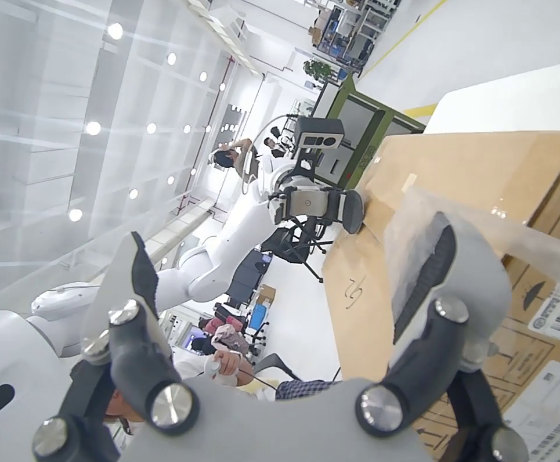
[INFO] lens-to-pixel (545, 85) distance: 12.7 inches
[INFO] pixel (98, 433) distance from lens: 2.6 inches
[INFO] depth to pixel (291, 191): 15.3 inches
